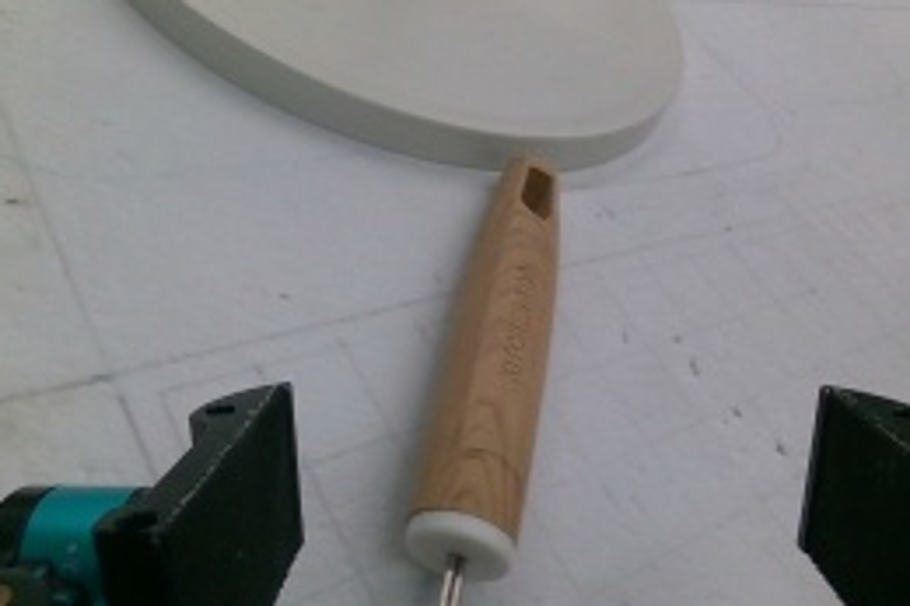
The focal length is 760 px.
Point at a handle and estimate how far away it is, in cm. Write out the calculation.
Position in the image: (488, 404)
Opposite edges: (445, 356), (544, 376)
Size in pixels = sqrt((544 - 445)^2 + (376 - 356)^2) = 101 px
True size ≈ 2.1 cm
Distance from the camera = focal length * true size / size in pixels = 760 * 2.1 / 101 = 15.8 cm
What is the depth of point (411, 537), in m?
0.133
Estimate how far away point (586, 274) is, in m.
0.208
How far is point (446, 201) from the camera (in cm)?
20.4
